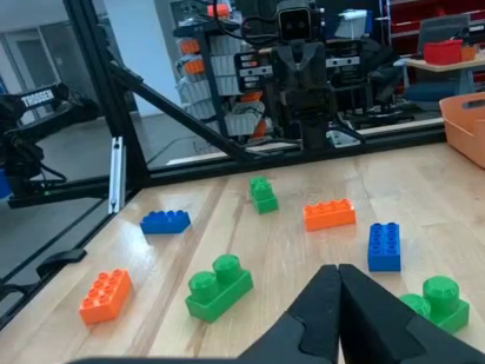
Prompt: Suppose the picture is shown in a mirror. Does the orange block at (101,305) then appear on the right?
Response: Yes.

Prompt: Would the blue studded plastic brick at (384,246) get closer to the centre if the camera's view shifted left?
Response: No.

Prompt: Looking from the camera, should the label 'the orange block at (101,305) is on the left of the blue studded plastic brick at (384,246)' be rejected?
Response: No.

